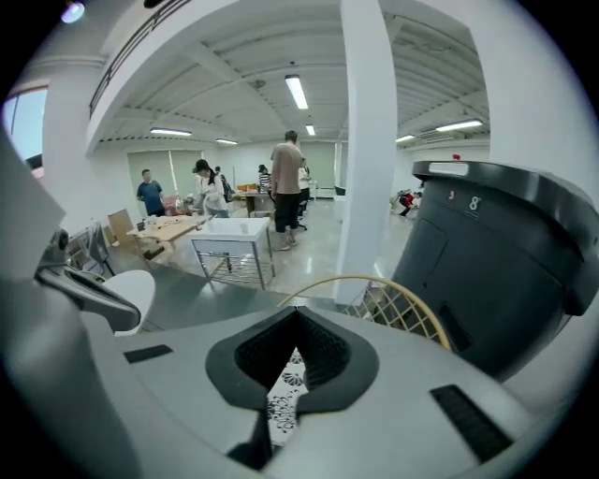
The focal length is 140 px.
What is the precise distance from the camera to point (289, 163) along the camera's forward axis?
188.7 cm

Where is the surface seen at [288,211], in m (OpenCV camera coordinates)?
(-0.144, -0.420, 2.256)

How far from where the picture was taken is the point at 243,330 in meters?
0.062

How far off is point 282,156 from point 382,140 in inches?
62.11

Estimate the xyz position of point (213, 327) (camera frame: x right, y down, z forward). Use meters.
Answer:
(-0.044, 0.047, 0.060)

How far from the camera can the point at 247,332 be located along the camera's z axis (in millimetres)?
61

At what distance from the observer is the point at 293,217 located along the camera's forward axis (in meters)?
2.444

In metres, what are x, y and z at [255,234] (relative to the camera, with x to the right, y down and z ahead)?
(-0.333, -0.027, 1.102)

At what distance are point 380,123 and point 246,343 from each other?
860mm

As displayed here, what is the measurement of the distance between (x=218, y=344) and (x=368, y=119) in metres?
0.852

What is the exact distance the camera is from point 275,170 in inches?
75.50

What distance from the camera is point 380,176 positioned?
0.630 meters

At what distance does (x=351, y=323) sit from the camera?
74 mm

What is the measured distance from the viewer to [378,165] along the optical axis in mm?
606

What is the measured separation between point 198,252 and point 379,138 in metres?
1.697

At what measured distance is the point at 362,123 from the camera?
1.734 ft
